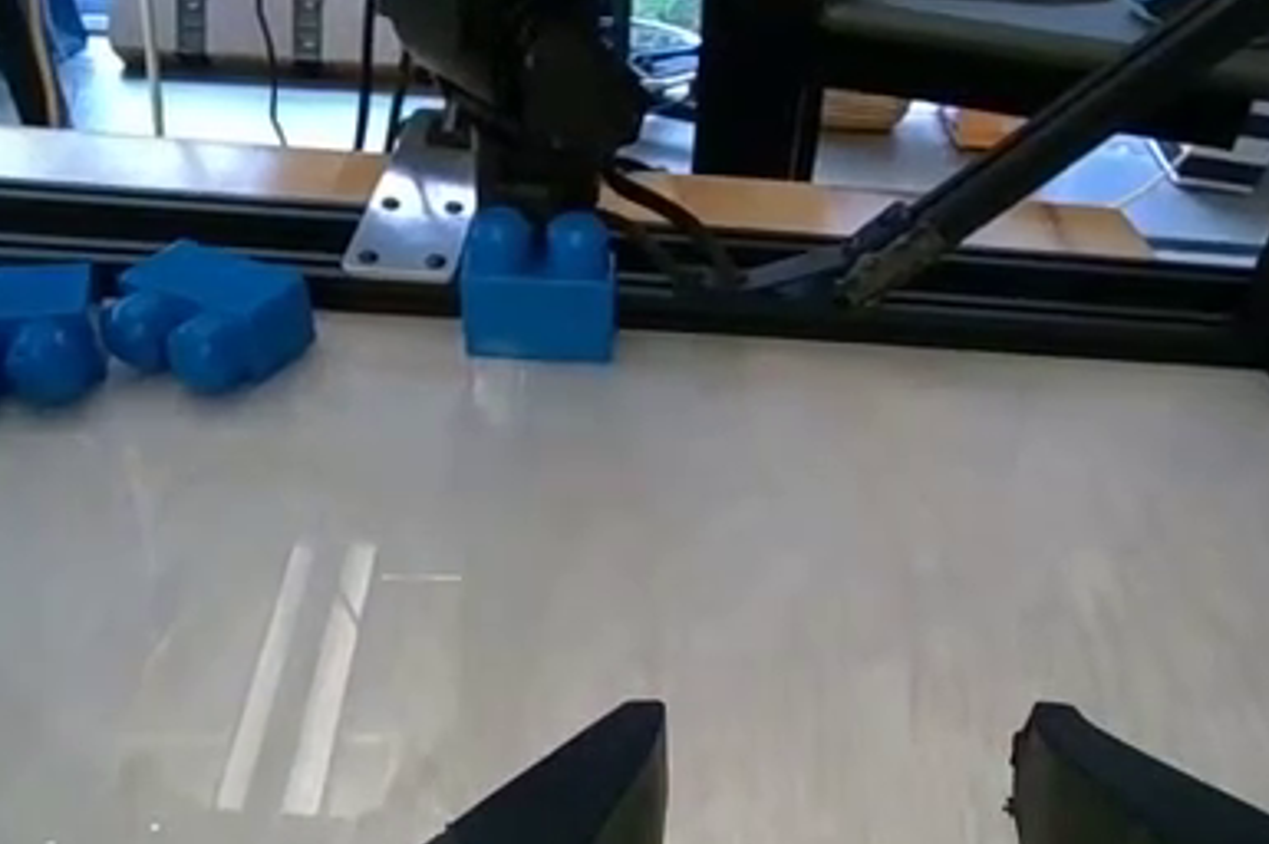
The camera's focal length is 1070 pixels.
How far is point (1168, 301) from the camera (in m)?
0.535
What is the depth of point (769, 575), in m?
0.381
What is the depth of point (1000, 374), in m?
0.492
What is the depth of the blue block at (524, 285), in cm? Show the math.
Physical span ≈ 6.2 cm
Endpoints: (463, 285), (614, 285)
Apparent span = 614 - 463 = 151 px
Depth = focal length * physical span / apparent span = 1070 * 6.2 / 151 = 43.9 cm
